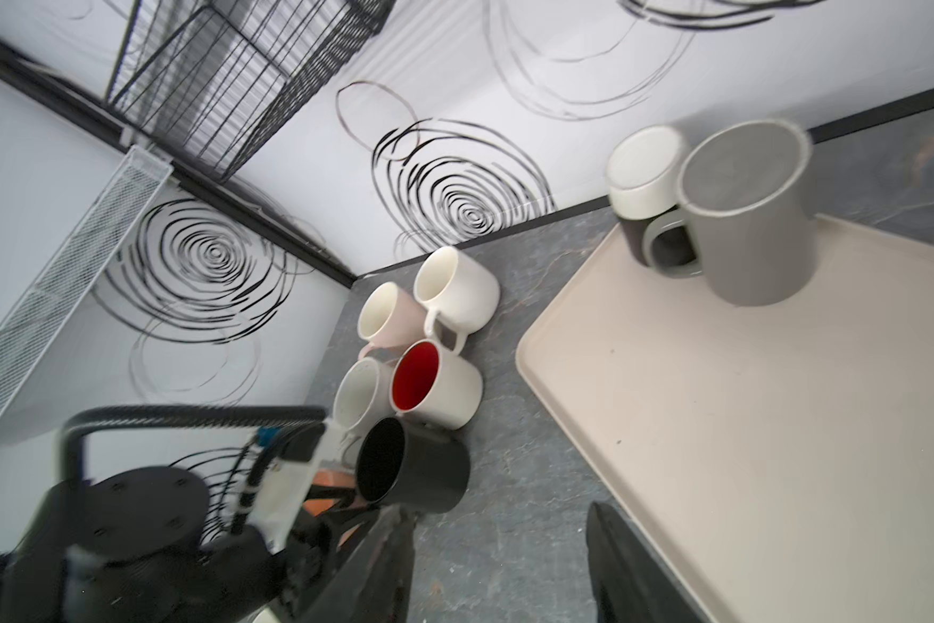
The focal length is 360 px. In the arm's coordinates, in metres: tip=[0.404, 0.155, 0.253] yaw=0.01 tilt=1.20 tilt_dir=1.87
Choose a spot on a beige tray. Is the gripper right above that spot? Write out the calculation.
Beige tray: pixel (800, 437)
Spot straight below the gripper: (698, 566)
Error right in the image ≈ 0.088 m
Error up in the image ≈ 0.067 m
Image right, in the arm's axes = (cos(yaw), sin(yaw)) = (cos(0.01), sin(0.01)) = (1.000, 0.010)
Image up, in the arm's axes = (-sin(yaw), cos(yaw)) = (-0.010, 1.000)
Move = error right · image right + error up · image up = 0.088 · (1.000, 0.010) + 0.067 · (-0.010, 1.000) = (0.087, 0.068) m
Target = tip + move = (0.404, 0.155) + (0.087, 0.068) = (0.491, 0.223) m
Distance to move = √(0.087² + 0.068²) = 0.110 m
Lined up (within 0.02 m)? 0.110 ≥ 0.02, so no
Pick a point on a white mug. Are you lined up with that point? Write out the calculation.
White mug: pixel (455, 289)
Spot straight below the gripper: (698, 566)
Error right in the image ≈ -0.177 m
Error up in the image ≈ 0.274 m
Image right, in the arm's axes = (cos(yaw), sin(yaw)) = (cos(0.01), sin(0.01)) = (1.000, 0.010)
Image up, in the arm's axes = (-sin(yaw), cos(yaw)) = (-0.010, 1.000)
Move = error right · image right + error up · image up = -0.177 · (1.000, 0.010) + 0.274 · (-0.010, 1.000) = (-0.180, 0.272) m
Target = tip + move = (0.404, 0.155) + (-0.180, 0.272) = (0.224, 0.427) m
Distance to move = √((-0.180)² + 0.272²) = 0.326 m
Lined up (within 0.02 m)? 0.326 ≥ 0.02, so no
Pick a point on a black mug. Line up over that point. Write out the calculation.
Black mug: pixel (413, 467)
Spot straight below the gripper: (698, 566)
Error right in the image ≈ -0.216 m
Error up in the image ≈ 0.081 m
Image right, in the arm's axes = (cos(yaw), sin(yaw)) = (cos(0.01), sin(0.01)) = (1.000, 0.010)
Image up, in the arm's axes = (-sin(yaw), cos(yaw)) = (-0.010, 1.000)
Move = error right · image right + error up · image up = -0.216 · (1.000, 0.010) + 0.081 · (-0.010, 1.000) = (-0.217, 0.079) m
Target = tip + move = (0.404, 0.155) + (-0.217, 0.079) = (0.187, 0.234) m
Distance to move = √((-0.217)² + 0.079²) = 0.231 m
Lined up to begin with (within 0.02 m)? 0.231 ≥ 0.02, so no
